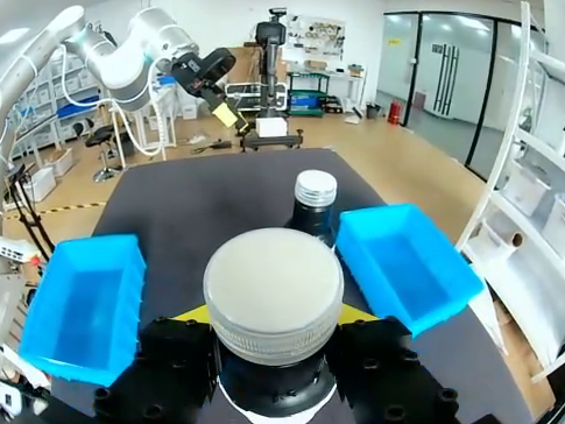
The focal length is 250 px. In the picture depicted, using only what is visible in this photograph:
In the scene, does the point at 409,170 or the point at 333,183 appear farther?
the point at 409,170

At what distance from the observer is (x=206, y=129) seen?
318.1cm

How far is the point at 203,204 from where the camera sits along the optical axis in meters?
0.525

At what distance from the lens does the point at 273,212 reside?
1.687 ft

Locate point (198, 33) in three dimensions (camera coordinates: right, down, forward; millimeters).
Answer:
(-1398, -2953, 3107)

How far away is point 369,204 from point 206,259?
1.257 ft

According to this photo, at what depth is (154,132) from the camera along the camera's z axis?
9.596ft

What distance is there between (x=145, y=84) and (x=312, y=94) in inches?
153.81

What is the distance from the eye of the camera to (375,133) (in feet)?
11.289

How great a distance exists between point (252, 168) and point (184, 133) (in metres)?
2.878

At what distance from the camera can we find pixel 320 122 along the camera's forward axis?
362.6cm

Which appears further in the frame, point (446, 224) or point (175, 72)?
point (446, 224)

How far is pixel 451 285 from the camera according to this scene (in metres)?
0.332

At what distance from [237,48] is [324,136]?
2.043 m

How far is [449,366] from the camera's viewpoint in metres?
0.240

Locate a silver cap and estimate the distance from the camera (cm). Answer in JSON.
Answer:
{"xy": [311, 203], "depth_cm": 23.3}

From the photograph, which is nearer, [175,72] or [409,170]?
[175,72]

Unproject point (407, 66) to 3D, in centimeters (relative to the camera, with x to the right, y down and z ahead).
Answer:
(228.0, -268.7, 354.2)
